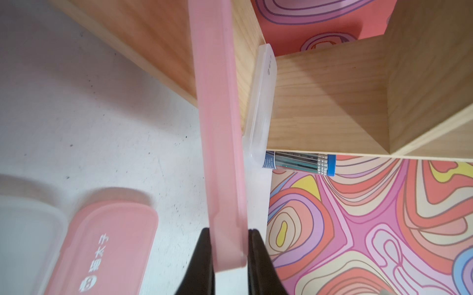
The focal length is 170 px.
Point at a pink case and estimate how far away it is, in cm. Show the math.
Position in the image: (112, 228)
Opposite edges: (64, 241), (146, 264)
Span in pixels = √((146 − 64)² + (264 − 241)²) = 85 px
Physical span ≈ 8.0 cm
Distance = focal length × physical span / span in pixels = 170 × 8.0 / 85 = 16.0 cm
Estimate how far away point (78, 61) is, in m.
0.134
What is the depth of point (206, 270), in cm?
6.6
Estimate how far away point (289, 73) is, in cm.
34.1
